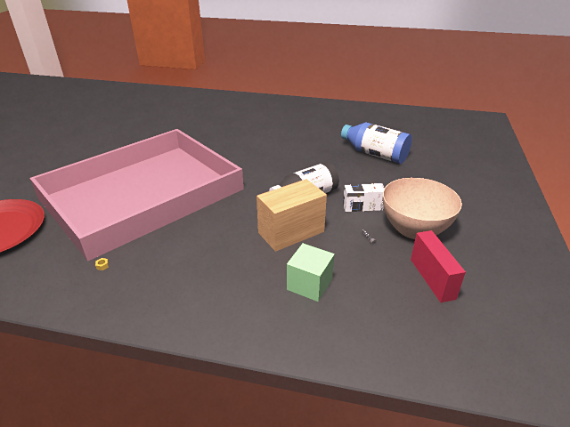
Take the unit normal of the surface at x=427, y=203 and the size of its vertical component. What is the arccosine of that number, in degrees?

59

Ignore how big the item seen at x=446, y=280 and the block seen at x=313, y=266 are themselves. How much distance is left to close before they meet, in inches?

4.9

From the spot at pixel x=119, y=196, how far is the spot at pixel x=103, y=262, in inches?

6.9

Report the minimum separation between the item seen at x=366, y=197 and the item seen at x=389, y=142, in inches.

5.0

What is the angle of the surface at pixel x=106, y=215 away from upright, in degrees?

90

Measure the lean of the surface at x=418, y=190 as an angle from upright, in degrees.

19

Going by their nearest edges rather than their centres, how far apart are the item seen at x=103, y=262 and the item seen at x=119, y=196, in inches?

0.7

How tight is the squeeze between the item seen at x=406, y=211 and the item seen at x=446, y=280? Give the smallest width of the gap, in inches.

0.5

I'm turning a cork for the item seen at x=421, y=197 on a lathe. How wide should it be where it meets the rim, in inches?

4.5

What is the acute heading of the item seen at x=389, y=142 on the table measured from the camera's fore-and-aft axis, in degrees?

54

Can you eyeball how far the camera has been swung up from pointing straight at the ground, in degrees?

54

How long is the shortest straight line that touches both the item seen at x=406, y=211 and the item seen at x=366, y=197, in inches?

0.3

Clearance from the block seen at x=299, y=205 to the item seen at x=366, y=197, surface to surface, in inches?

2.4

